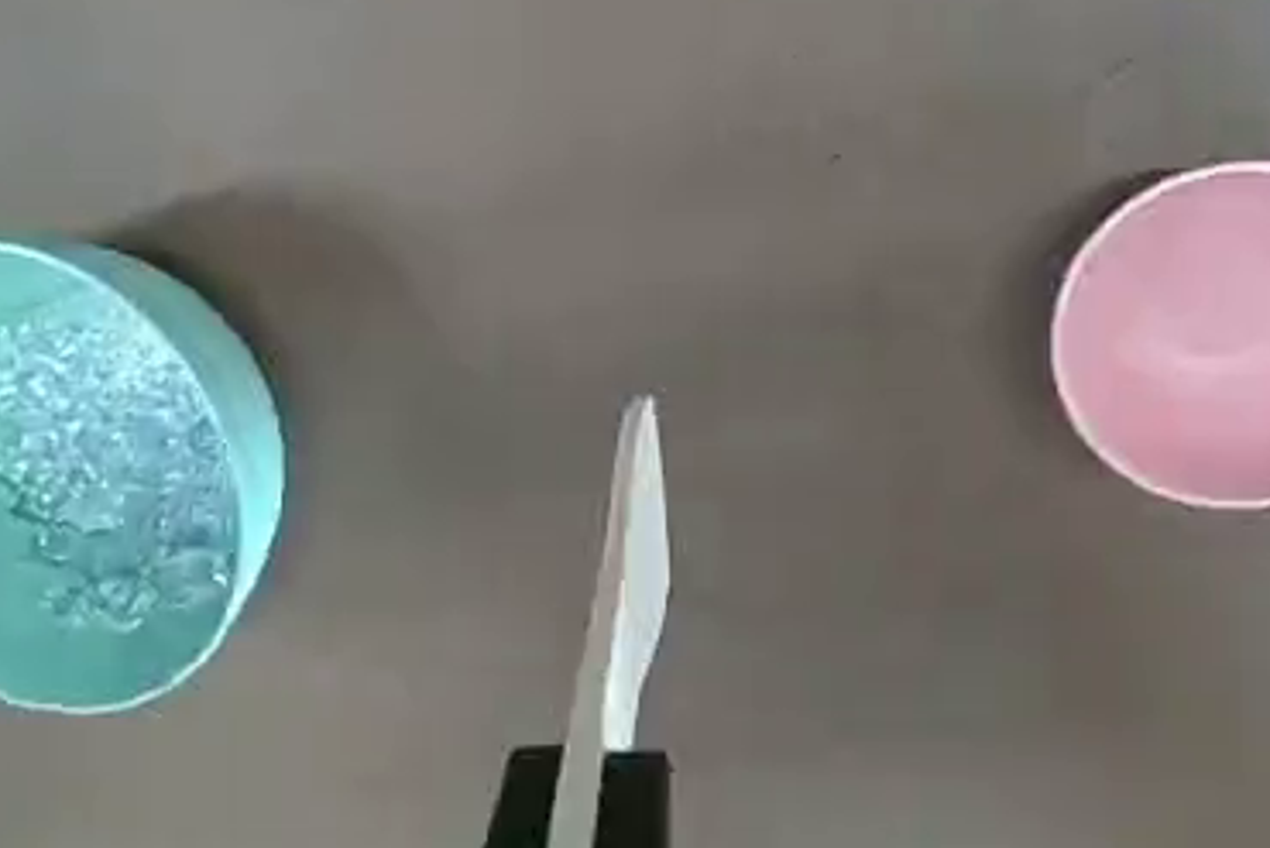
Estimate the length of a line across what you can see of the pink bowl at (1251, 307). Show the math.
Real size ≈ 11.8 cm
Opposite edges: (1244, 163), (1244, 506)
Apparent size = 506 - 163 = 343 px
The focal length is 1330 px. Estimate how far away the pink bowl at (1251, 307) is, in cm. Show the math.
Depth = focal length × real size / apparent size = 1330 × 11.8 / 343 = 45.8 cm
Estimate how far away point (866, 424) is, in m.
0.534
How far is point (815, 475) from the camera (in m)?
0.546
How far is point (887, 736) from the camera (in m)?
0.574
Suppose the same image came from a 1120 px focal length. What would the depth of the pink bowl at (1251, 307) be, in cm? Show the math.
Depth = focal length × real size / apparent size = 1120 × 11.8 / 343 = 38.5 cm
